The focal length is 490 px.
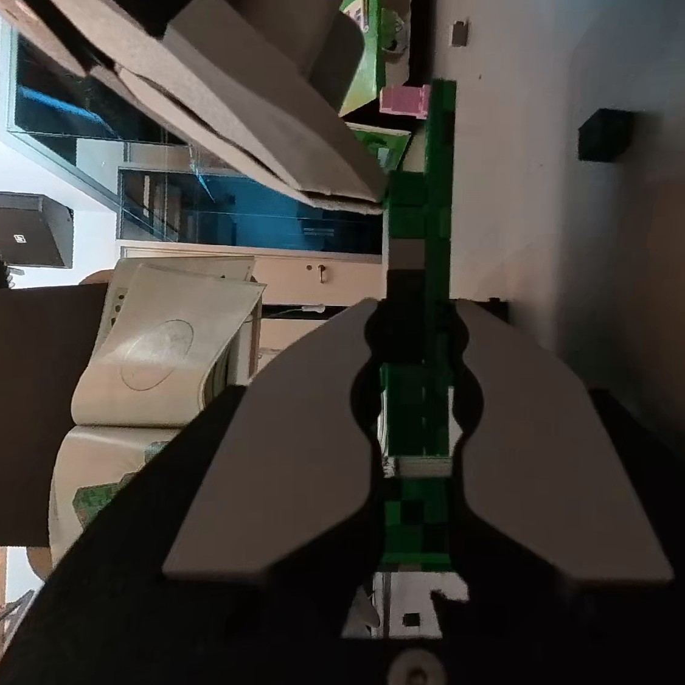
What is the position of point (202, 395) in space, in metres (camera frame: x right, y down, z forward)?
(-0.126, 0.051, 0.489)

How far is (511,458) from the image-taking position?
7.7cm

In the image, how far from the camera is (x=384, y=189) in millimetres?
124

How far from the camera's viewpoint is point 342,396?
93 millimetres

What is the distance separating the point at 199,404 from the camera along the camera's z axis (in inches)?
19.41

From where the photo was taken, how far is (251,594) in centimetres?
6.4

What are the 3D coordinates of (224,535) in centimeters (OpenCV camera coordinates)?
(-1.5, 2.7, 7.1)

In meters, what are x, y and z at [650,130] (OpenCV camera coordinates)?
(0.066, -0.045, 0.096)

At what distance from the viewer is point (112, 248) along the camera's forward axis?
4.01 m

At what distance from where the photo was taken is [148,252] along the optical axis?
3975 millimetres

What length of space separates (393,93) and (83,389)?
0.44m

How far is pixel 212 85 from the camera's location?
0.358 feet

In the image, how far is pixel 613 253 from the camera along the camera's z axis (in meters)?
0.11
